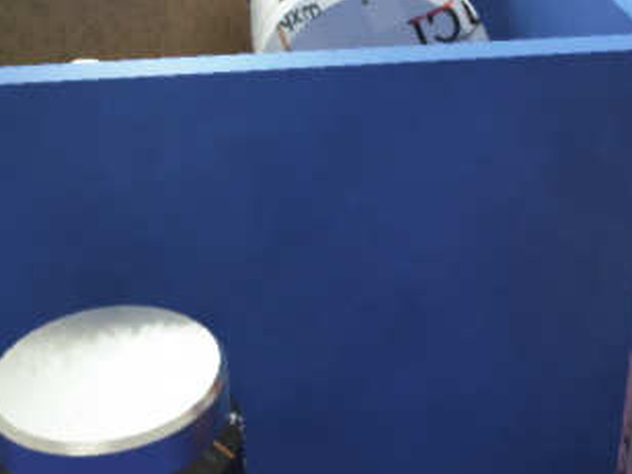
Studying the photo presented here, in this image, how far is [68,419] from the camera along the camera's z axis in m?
0.25

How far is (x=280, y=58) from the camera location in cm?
32.8

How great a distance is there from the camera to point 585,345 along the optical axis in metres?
0.38

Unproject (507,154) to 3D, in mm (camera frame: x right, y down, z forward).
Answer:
(59, -25, 342)

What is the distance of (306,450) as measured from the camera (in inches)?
15.43

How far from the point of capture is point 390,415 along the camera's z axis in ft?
1.27

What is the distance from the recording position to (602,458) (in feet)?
1.34

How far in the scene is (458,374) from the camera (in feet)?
1.25

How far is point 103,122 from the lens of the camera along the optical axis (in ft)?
1.06

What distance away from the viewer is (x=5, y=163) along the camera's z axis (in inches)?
12.91
